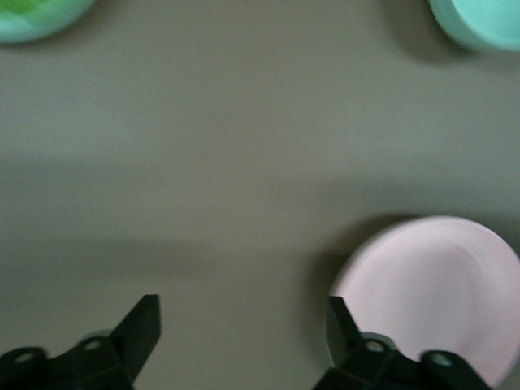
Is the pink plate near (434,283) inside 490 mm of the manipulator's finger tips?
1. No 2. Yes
2.

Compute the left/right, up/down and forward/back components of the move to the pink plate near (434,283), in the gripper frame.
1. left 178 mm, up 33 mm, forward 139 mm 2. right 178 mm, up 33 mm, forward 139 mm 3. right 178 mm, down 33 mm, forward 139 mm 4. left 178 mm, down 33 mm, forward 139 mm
3.

